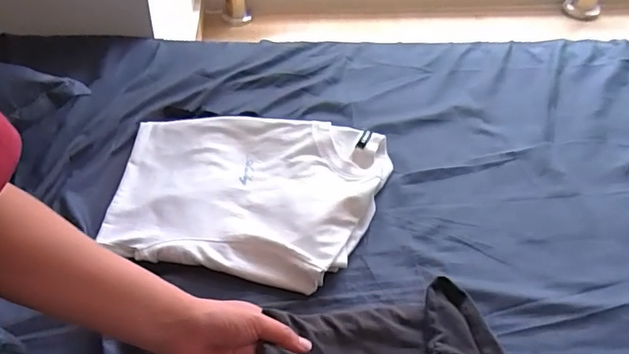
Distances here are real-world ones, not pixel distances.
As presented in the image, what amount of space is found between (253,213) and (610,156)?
0.52 metres

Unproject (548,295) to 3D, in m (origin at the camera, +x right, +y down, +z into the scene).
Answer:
(0.257, 0.134, 0.590)

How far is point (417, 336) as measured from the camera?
0.51 metres

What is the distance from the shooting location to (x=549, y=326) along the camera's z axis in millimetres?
562

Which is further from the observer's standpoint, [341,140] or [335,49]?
[335,49]

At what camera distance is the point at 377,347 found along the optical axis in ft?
1.66

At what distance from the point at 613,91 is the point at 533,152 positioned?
0.22 m

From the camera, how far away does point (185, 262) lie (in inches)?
22.67

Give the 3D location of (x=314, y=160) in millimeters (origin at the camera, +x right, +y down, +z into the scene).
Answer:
(-3, -22, 703)

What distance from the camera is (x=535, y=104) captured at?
2.779ft

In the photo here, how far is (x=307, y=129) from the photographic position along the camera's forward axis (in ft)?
2.39

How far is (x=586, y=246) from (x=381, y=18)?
49.27 inches

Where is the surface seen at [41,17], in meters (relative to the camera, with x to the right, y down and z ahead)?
(-0.645, -0.378, 1.112)

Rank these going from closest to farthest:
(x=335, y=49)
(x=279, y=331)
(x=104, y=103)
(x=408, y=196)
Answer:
(x=279, y=331) < (x=408, y=196) < (x=104, y=103) < (x=335, y=49)

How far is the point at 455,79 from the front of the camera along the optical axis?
0.89m

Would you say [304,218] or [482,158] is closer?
[304,218]

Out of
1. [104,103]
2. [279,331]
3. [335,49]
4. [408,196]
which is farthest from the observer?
[335,49]

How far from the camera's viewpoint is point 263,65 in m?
0.88

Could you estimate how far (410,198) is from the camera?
69.1cm

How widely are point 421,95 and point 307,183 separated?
29.5 cm

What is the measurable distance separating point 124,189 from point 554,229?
562 mm

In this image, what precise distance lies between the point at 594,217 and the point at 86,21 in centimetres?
106.8

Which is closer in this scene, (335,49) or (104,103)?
(104,103)
